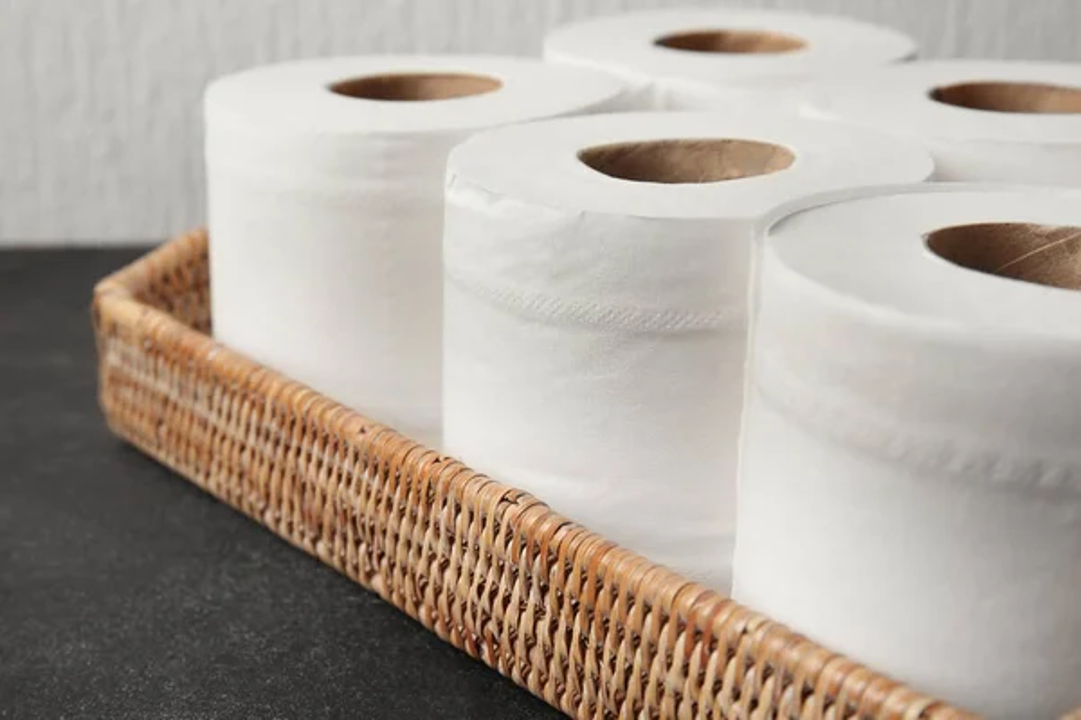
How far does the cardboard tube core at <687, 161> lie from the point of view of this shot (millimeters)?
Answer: 568 millimeters
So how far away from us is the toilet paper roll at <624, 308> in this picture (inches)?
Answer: 19.9 inches
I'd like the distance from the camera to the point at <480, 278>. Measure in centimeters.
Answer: 52.6 centimeters
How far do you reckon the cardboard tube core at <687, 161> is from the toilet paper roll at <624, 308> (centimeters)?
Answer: 7.2 centimeters
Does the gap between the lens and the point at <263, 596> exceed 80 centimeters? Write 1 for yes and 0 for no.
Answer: 0
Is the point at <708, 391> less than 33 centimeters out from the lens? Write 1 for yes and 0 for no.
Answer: 0
